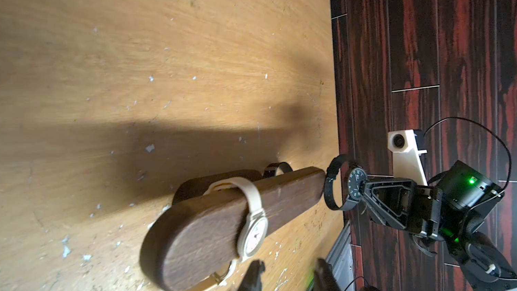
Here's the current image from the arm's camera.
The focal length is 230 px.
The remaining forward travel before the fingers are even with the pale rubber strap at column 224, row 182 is 0.090 metres.
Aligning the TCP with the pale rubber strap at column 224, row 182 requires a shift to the left.
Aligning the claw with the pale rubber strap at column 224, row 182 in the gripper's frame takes 0.048 metres to the left and 0.027 metres down.
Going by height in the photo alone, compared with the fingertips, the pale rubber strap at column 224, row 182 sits higher.
